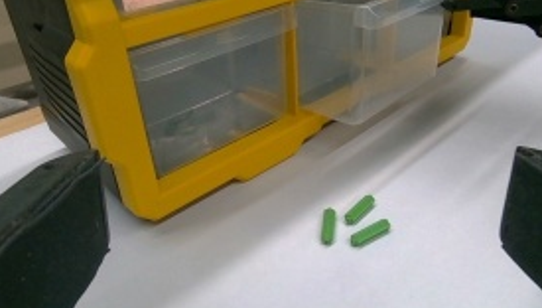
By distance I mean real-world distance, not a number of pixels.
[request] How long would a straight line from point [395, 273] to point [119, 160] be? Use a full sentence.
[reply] Point [395, 273] and point [119, 160] sit about 151 millimeters from each other.
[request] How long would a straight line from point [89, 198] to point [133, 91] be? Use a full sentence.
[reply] Point [89, 198] and point [133, 91] sit about 133 millimeters from each other.
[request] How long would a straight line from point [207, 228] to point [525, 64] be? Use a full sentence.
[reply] Point [207, 228] and point [525, 64] sit about 370 millimeters from each other.
